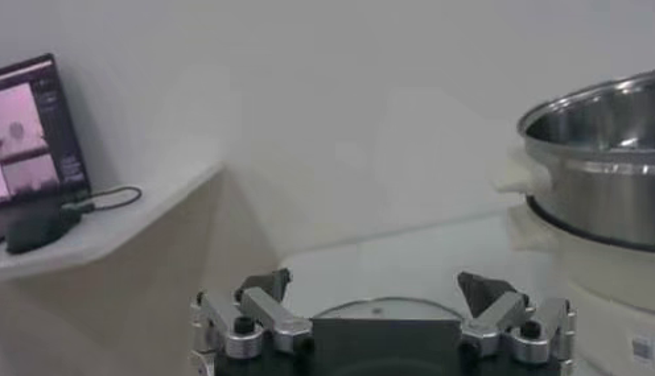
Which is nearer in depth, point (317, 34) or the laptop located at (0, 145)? point (317, 34)
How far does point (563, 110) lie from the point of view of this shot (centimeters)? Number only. 45.2
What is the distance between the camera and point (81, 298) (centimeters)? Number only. 94.7
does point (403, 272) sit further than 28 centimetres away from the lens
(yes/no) Yes.
